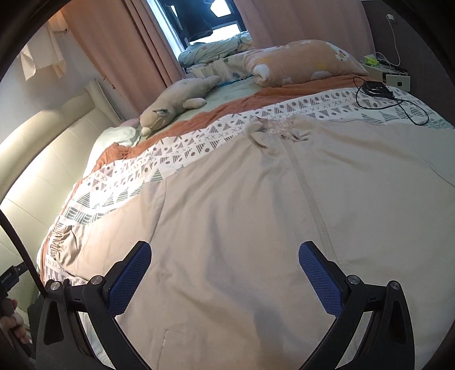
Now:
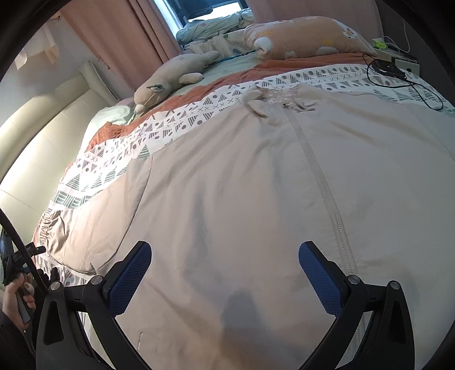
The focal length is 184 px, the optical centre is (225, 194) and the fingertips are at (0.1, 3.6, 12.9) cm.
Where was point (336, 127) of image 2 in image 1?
[326, 155]
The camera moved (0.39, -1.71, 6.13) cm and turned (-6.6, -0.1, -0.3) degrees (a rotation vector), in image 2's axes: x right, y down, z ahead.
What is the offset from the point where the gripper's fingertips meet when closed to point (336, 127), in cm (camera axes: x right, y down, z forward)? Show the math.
In image 1: (326, 155)
Lens distortion: too large to triangulate
Depth ≈ 24.7 cm
Right of the camera ≈ 18.4 cm
Down from the camera ≈ -11.0 cm
Offset = (right, down, depth) − fingertips = (18.4, -11.0, 24.7) − (0.1, 3.6, 12.9) = (18.3, -14.6, 11.8) cm
Between the fingers? no
